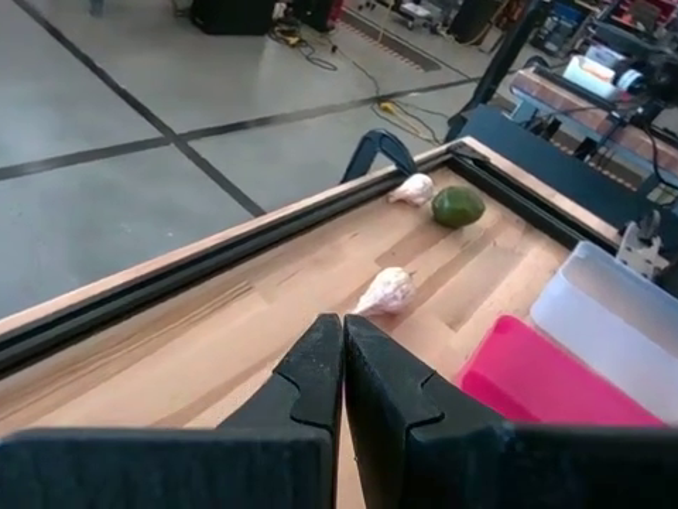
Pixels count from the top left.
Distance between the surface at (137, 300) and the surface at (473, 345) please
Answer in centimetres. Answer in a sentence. The straight-line distance between the surface at (137, 300) and the surface at (473, 345) is 31.9 centimetres.
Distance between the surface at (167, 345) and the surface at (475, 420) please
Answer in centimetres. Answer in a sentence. The straight-line distance between the surface at (167, 345) and the surface at (475, 420) is 31.6 centimetres.
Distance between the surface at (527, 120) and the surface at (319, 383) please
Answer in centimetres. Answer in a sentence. The straight-line distance between the surface at (527, 120) and the surface at (319, 383) is 180.4 centimetres.
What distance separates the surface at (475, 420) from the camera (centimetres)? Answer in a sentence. The depth of the surface at (475, 420) is 6.0 centimetres.
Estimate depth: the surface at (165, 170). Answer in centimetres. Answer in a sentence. In this image, the depth of the surface at (165, 170) is roughly 193.2 centimetres.
